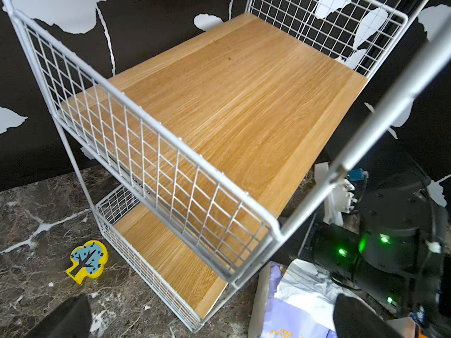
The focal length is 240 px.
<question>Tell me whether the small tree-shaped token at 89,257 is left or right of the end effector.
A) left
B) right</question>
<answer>A) left</answer>
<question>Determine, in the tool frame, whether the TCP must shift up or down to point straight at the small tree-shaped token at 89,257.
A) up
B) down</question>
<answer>B) down</answer>
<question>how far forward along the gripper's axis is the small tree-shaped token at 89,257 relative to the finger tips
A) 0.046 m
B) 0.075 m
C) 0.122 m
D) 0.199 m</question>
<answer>D) 0.199 m</answer>
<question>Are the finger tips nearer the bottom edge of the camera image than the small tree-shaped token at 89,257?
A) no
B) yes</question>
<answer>B) yes</answer>
